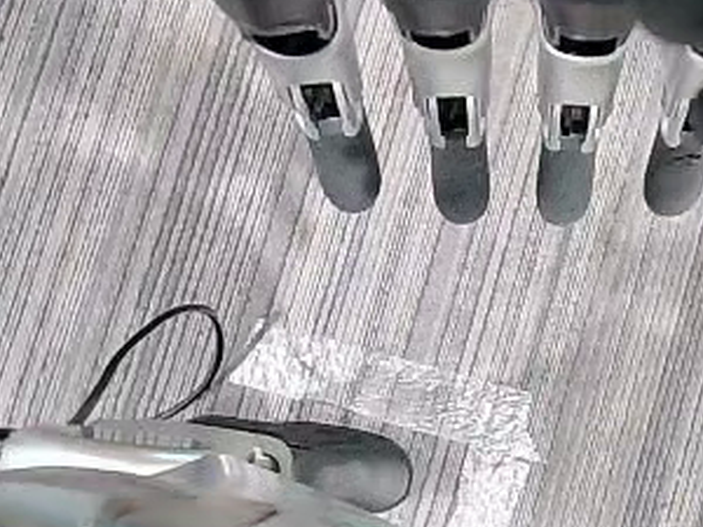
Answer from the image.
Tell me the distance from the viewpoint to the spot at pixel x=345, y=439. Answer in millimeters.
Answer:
553 mm
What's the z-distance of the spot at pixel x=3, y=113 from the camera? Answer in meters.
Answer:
0.625 m
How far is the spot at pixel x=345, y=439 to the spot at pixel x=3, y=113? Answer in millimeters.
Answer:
354 mm
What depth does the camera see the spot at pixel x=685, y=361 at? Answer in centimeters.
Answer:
54.5 cm
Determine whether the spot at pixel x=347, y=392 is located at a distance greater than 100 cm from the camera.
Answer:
No
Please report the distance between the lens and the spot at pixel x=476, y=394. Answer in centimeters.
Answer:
56.3 cm
